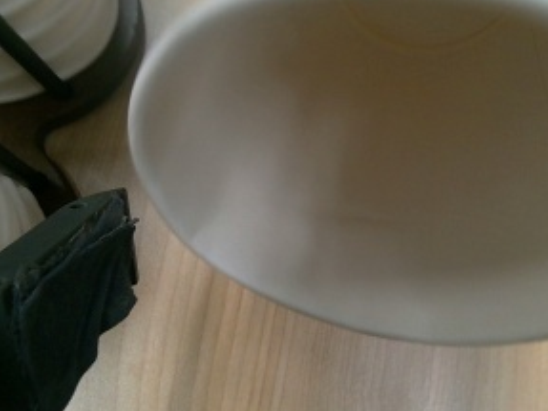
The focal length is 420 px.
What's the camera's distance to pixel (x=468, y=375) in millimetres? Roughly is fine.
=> 174 mm
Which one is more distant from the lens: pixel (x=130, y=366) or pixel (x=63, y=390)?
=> Pixel (x=130, y=366)
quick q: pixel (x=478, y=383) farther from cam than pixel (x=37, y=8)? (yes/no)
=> Yes
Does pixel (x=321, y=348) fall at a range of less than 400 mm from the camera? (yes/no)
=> Yes
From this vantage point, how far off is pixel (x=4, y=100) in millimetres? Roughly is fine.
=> 161 mm
